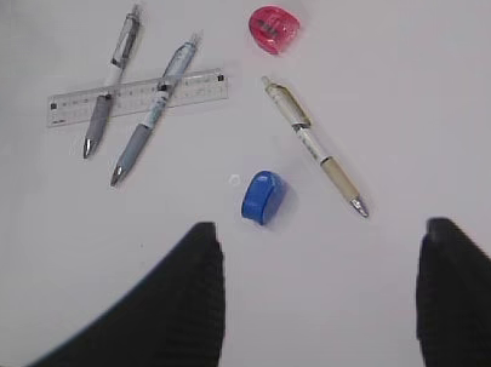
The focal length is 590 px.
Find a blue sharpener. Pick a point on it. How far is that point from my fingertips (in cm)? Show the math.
Where the fingertips would meet: pixel (317, 237), depth: about 12.1 cm
Blue sharpener: pixel (266, 190), depth: about 44.1 cm
Forward = object depth - fingertip depth = 44.1 - 12.1 = 32.0 cm
Right of the fingertips: about -4.1 cm
Down from the fingertips: about 3.2 cm
Total distance = sqrt(forward^2 + right^2 + down^2) = sqrt(32.0^2 + (-4.1)^2 + 3.2^2) = 32.4 cm
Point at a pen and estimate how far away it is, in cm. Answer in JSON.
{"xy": [279, 93], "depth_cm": 49.7}
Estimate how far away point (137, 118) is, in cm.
51.7
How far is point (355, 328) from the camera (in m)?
0.430
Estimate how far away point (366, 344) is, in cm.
42.5
